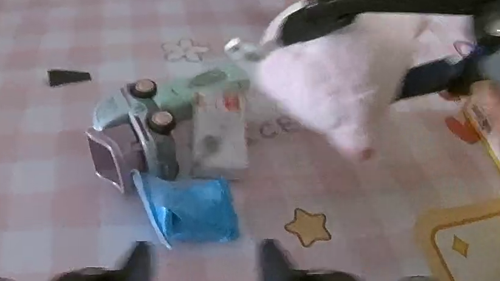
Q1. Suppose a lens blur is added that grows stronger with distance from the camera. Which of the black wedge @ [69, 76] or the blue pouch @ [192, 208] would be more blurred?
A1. the black wedge

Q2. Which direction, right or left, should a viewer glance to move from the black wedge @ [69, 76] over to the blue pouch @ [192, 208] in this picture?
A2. right

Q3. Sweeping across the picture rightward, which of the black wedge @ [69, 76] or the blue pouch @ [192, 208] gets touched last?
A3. the blue pouch

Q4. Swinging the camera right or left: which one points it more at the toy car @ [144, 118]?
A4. left

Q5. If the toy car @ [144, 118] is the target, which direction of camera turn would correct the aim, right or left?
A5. left

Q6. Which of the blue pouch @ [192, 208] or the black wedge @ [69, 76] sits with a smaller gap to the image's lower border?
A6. the blue pouch

